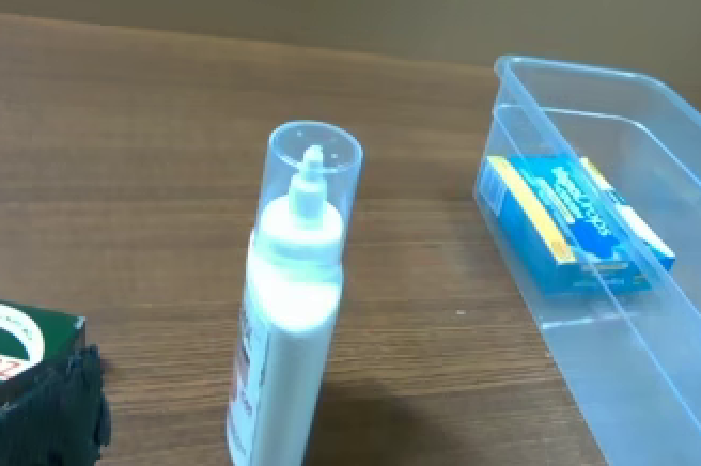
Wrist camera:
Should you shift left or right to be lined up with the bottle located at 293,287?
left
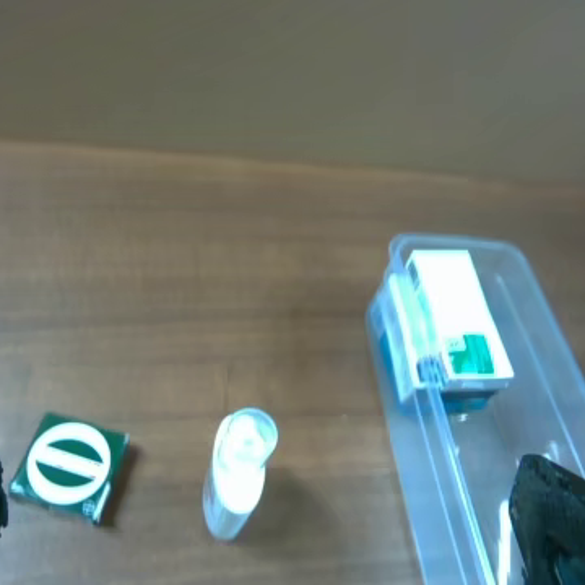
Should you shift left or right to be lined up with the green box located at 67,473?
left
